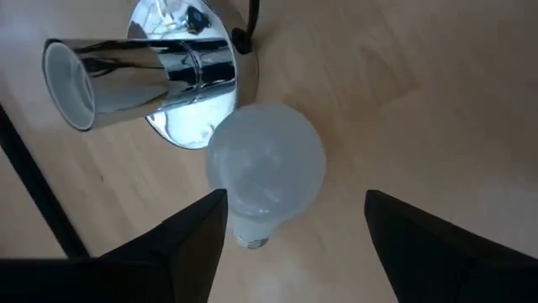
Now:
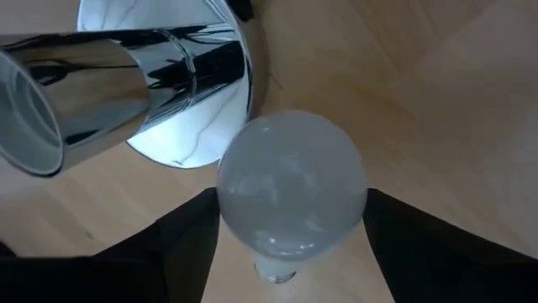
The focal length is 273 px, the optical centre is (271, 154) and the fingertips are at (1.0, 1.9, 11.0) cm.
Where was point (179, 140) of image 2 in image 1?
[183, 126]
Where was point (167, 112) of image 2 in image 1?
[179, 102]
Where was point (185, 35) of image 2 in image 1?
[199, 51]
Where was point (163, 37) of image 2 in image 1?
[185, 49]
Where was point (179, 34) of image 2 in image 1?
[196, 49]
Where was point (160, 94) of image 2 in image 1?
[177, 85]
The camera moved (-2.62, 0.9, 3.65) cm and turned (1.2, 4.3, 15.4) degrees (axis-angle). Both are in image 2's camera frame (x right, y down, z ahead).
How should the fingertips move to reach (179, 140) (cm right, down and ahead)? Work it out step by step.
Match in image 1: (183, 126)
Lens distortion: small
Corrected for the turn = (183, 126) rotated by (-1.2, -4.3, -15.4) degrees = (156, 159)
Shift in x = 156 − 179 = -23 px
Pixels from centre = 156 − 271 = -115 px
Depth = (focal length × move right − pixels from centre × move ahead) / shift = (273 × (-2.62) − (-115) × 3.65) / (-23) = (-715.26 − (-419.75)) / (-23) = -295.51 / (-23) = 12.8 cm
Right of the camera = (x − centre x) × depth / focal length = (179 − 271) × 12.8 / 273 = -4.3 cm
Down from the camera = (y − centre y) × depth / focal length = (140 − 154) × 12.8 / 273 = -0.7 cm
Offset = (right, down, depth) − fingertips = (-4.3, -0.7, 12.8) − (1.0, 1.9, 11.0) = (-5.3, -2.6, 1.8) cm
Would the fingertips close on that exact spot? no
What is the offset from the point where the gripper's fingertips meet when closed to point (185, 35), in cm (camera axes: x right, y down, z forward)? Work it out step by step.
Match in image 1: (199, 51)
Lens distortion: small
Corrected for the turn = (199, 51) rotated by (-1.2, -4.3, -15.4) degrees = (153, 81)
Shift in y = 81 − 35 = 46 px
Pixels from centre = 81 − 154 = -73 px
Depth = (focal length × move down − pixels from centre × move ahead) / shift = (273 × 0.9 − (-73) × 3.65) / 46 = (245.7 − (-266.45)) / 46 = 512.15 / 46 = 11.1 cm
Right of the camera = (x − centre x) × depth / focal length = (185 − 271) × 11.1 / 273 = -3.5 cm
Down from the camera = (y − centre y) × depth / focal length = (35 − 154) × 11.1 / 273 = -4.8 cm
Offset = (right, down, depth) − fingertips = (-3.5, -4.8, 11.1) − (1.0, 1.9, 11.0) = (-4.5, -6.7, 0.1) cm
Would the fingertips close on that exact spot? no
